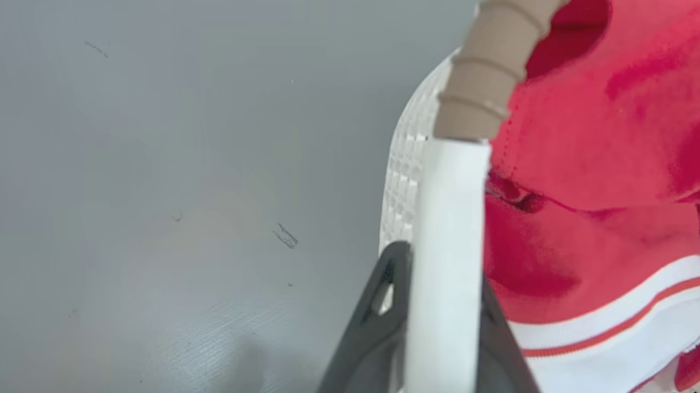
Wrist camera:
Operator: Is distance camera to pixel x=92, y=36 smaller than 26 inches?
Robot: yes
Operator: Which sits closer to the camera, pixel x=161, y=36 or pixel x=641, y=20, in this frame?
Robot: pixel x=641, y=20
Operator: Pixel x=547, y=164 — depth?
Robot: 4.4 inches
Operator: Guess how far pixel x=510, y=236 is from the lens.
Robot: 4.6 inches
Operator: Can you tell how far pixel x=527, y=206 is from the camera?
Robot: 4.6 inches
